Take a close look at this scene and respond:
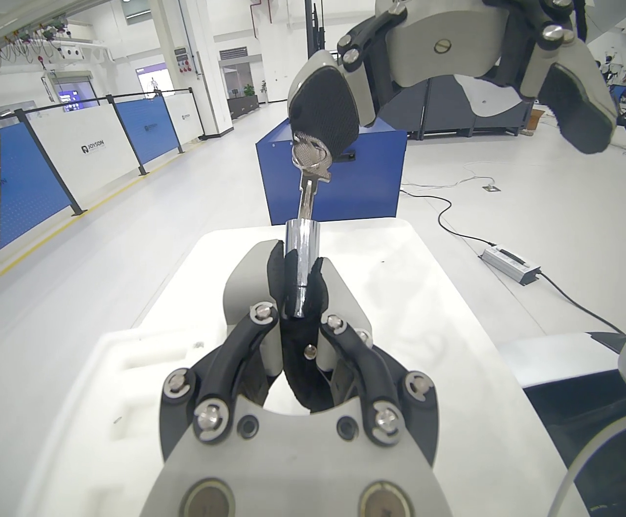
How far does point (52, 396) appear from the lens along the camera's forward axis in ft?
3.043

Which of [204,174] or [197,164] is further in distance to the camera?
[197,164]

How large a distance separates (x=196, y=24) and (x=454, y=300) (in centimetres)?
684.3

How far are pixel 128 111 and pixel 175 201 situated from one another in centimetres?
225.1

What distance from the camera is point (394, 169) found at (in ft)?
2.101

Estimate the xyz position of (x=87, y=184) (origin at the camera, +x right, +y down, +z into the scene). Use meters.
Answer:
(-2.704, -0.997, 2.832)

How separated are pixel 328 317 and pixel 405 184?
2.668 meters

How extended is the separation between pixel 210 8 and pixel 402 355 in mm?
8179

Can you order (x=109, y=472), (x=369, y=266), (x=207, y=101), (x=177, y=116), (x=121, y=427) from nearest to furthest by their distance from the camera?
(x=109, y=472)
(x=121, y=427)
(x=369, y=266)
(x=177, y=116)
(x=207, y=101)

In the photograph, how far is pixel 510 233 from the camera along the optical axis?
1.536 meters

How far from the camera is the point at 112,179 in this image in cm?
321.7

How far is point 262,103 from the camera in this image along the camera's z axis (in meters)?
6.857

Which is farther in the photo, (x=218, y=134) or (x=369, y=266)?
(x=218, y=134)

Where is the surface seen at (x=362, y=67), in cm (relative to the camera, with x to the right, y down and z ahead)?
(3.6, -11.0, 12.8)

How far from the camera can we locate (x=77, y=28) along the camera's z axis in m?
4.369

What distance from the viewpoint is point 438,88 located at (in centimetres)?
323.2

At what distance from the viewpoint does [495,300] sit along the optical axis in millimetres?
1118

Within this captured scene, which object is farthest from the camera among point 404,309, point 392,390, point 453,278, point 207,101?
point 207,101

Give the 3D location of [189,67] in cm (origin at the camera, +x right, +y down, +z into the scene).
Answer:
(-243.0, -429.7, 490.1)

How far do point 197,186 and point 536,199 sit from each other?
3.540 metres

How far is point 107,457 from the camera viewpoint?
24.2cm

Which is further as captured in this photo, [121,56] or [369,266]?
[121,56]

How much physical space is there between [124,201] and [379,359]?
3.597 metres
